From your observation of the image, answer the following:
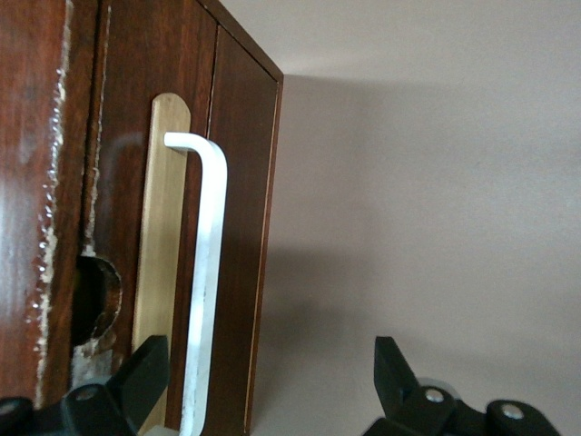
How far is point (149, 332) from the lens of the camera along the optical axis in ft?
0.60

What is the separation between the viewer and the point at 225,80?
23.5cm

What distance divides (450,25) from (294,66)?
0.436ft

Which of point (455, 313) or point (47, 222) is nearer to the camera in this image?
point (47, 222)

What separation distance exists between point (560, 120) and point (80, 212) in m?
0.31

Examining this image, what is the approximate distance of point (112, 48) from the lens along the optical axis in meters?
0.15

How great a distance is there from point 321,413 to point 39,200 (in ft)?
0.92

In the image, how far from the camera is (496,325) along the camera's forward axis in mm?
267

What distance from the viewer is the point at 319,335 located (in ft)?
1.03

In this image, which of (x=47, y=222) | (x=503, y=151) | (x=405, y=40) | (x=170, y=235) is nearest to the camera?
(x=47, y=222)

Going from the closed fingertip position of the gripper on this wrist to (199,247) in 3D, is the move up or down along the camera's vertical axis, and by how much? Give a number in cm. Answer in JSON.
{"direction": "up", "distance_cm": 5.0}

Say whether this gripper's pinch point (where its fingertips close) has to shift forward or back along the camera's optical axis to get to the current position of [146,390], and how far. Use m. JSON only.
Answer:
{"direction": "back", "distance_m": 0.036}

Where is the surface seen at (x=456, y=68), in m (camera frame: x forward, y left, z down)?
(0.277, -0.129, -0.122)

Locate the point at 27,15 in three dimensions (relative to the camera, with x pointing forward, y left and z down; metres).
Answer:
(0.134, 0.101, -0.079)

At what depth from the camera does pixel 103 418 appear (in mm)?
91

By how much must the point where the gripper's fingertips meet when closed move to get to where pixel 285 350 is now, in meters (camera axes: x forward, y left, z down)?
(0.160, -0.003, 0.056)

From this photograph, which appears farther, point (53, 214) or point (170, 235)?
point (170, 235)

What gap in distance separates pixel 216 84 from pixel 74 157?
0.11 metres

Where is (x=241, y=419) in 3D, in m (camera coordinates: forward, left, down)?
(0.319, 0.047, 0.180)

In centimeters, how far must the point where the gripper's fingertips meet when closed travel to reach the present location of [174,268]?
7.5

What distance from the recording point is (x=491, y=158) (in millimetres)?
268

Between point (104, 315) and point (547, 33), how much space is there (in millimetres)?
344

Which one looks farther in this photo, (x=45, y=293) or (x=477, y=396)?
(x=477, y=396)

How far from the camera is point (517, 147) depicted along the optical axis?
26.3cm

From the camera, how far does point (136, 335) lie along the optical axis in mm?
174

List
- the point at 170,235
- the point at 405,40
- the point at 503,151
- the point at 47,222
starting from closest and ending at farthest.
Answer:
1. the point at 47,222
2. the point at 170,235
3. the point at 503,151
4. the point at 405,40

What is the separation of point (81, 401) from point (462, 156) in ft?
0.92
